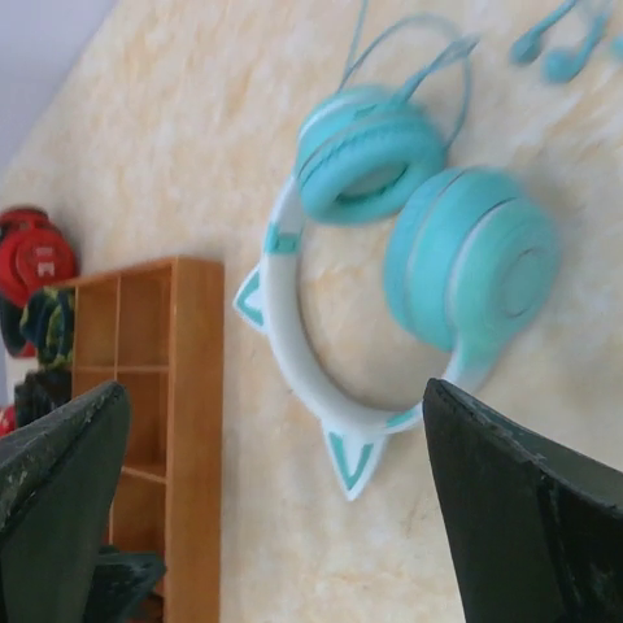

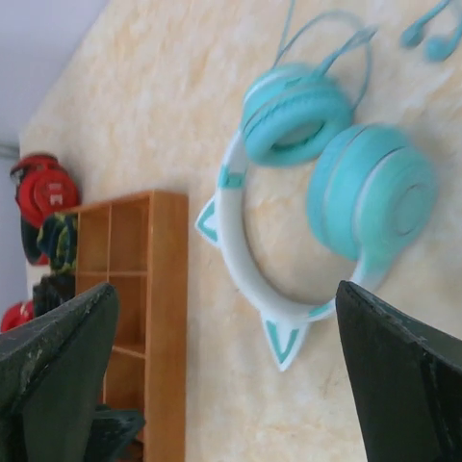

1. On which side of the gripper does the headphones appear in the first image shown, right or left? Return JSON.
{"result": "right"}
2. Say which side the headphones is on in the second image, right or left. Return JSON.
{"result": "right"}
